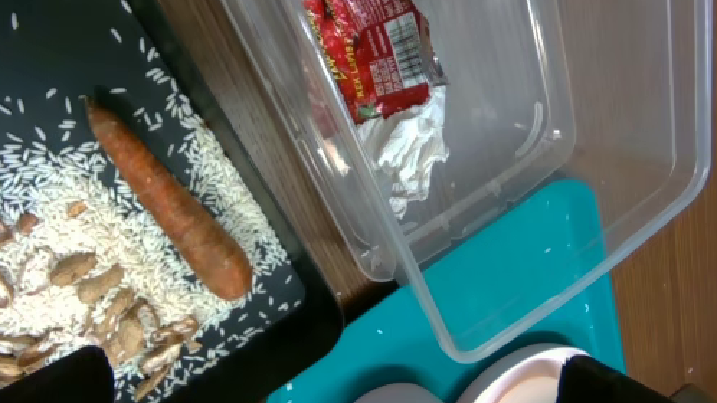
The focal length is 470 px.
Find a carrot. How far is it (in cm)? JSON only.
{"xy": [206, 243], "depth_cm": 24.4}
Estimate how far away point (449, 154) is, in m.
0.315
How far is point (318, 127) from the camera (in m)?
0.251
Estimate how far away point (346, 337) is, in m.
0.334
